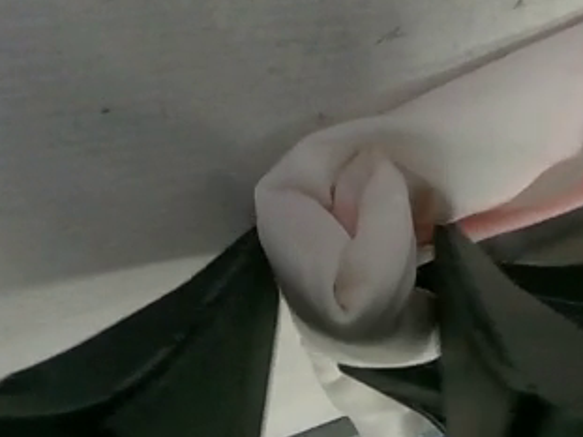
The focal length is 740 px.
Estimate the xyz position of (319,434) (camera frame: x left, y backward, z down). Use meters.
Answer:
(-0.012, -0.298, 0.084)

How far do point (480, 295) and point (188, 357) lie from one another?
0.04m

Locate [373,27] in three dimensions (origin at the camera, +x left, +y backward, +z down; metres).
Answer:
(-0.013, -0.115, -0.030)

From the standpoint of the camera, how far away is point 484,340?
3.42 inches

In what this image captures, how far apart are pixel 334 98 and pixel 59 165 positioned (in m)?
0.04

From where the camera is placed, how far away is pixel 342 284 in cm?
12.8

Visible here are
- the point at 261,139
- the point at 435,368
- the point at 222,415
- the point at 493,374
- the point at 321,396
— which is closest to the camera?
the point at 493,374

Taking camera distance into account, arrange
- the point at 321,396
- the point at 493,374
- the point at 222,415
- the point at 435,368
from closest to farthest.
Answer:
the point at 493,374
the point at 222,415
the point at 435,368
the point at 321,396

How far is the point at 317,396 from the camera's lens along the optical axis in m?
0.25

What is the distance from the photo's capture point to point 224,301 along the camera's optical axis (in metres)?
0.10

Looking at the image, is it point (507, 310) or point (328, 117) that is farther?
point (328, 117)

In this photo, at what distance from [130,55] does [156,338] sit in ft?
0.13

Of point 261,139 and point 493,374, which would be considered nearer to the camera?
point 493,374

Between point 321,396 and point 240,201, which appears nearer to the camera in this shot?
point 240,201

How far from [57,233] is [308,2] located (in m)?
0.06

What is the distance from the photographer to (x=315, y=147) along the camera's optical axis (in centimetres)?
13.0

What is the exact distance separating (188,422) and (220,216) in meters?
0.06

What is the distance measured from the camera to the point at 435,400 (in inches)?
6.19

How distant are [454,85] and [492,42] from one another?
10 millimetres

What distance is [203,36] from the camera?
104 mm

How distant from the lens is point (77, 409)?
6.2 centimetres

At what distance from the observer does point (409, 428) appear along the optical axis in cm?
17.6

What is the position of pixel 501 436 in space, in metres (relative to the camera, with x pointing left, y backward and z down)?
(-0.019, -0.065, 0.019)
